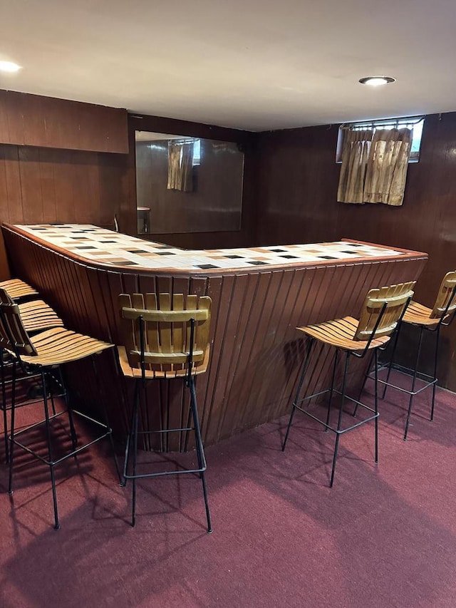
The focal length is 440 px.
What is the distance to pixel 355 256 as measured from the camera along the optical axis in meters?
2.71

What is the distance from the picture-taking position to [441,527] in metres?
2.15

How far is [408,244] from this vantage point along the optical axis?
12.6 ft

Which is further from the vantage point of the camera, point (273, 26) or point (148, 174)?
point (148, 174)

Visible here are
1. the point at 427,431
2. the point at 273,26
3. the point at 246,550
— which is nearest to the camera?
the point at 273,26

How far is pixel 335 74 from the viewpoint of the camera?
234 cm

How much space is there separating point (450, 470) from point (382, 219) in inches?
87.7

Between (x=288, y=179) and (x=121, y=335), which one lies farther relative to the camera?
(x=288, y=179)

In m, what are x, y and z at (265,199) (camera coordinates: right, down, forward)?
(0.43, -1.20, 5.09)

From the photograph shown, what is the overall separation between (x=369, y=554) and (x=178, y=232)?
3586 mm

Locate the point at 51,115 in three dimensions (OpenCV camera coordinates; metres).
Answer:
(-1.39, -1.48, 3.47)

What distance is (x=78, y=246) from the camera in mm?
2576

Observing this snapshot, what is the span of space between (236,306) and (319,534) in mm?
1153

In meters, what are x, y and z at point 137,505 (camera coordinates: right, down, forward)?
(-0.45, 1.00, 2.19)

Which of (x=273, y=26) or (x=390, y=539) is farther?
(x=390, y=539)

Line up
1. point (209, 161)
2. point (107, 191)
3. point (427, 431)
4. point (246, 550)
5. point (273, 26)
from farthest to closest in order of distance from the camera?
point (209, 161) → point (107, 191) → point (427, 431) → point (246, 550) → point (273, 26)

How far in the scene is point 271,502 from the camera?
2.27 m

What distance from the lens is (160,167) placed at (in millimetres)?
4484

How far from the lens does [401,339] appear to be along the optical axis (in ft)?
13.2

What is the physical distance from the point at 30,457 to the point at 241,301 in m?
1.52

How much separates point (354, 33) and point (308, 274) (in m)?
1.15

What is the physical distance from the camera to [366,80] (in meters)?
2.43

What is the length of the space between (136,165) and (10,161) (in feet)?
3.73
